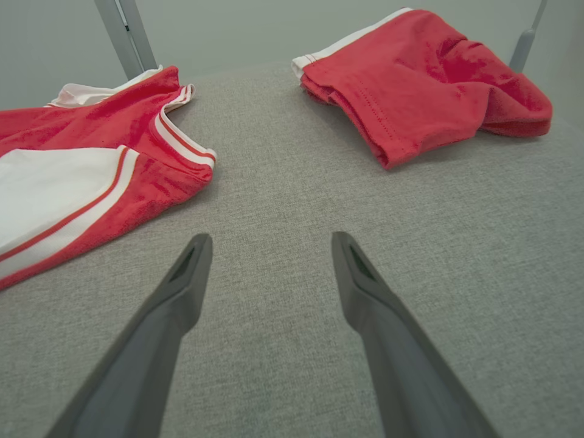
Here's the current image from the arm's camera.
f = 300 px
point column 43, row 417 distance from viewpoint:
11.8 centimetres
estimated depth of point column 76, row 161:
19.2 centimetres
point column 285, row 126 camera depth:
25.4 centimetres
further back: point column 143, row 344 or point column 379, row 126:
point column 379, row 126
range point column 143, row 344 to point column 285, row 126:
21.9 centimetres
